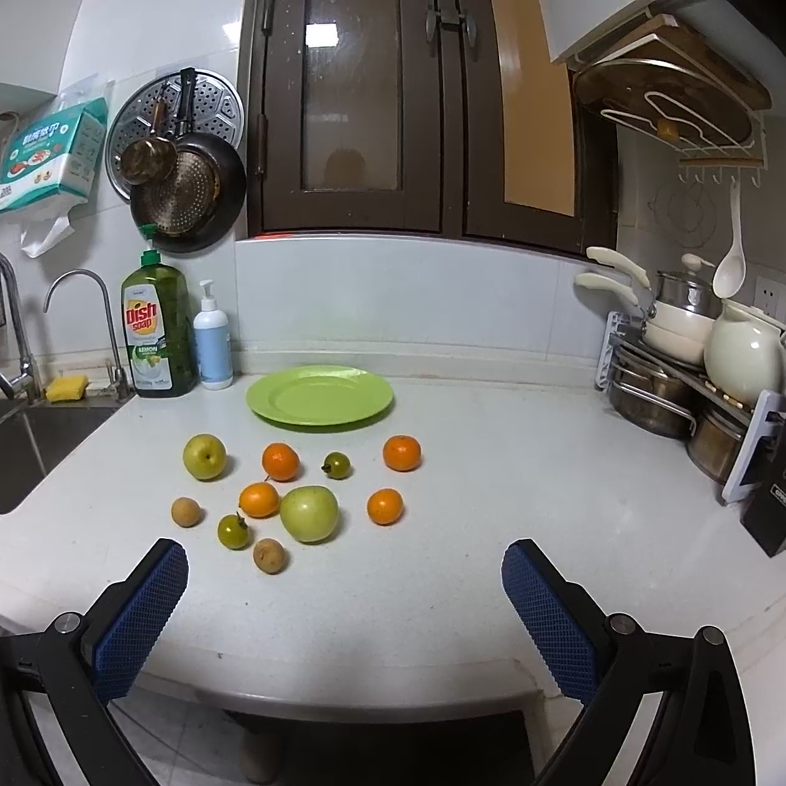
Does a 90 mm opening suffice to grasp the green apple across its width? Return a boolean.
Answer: True
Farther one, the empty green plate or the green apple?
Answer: empty green plate
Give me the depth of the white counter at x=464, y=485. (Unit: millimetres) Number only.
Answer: 398
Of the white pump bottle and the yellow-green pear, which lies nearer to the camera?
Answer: yellow-green pear
